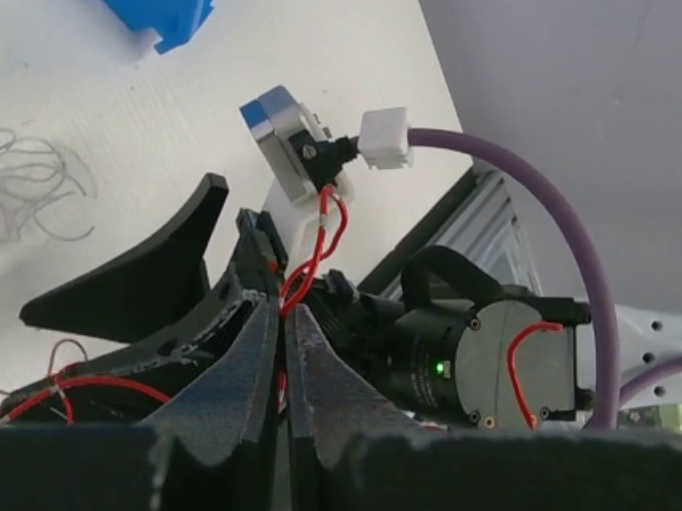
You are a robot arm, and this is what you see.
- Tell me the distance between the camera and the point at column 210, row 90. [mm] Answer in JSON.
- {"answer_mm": 494}
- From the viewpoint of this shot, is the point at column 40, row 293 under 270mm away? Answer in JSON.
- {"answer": false}
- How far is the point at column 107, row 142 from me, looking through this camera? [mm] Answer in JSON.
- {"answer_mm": 423}
